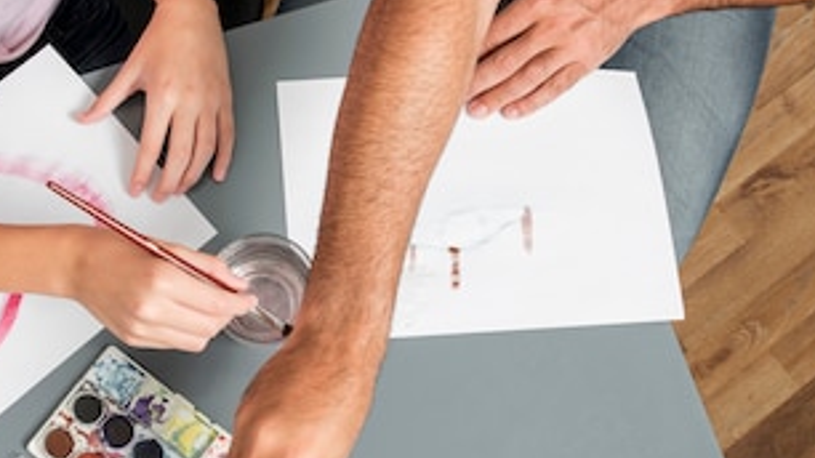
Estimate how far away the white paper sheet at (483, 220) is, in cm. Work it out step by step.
Opposite edges: (284, 205), (666, 205)
Physical size ≈ 29.7 cm
Size in pixels = 666 − 284 = 382 px
Focal length ≈ 1220 px
Distance from the camera = focal length × physical size ÷ size in pixels = 1220 × 29.7 ÷ 382 = 94.9 cm
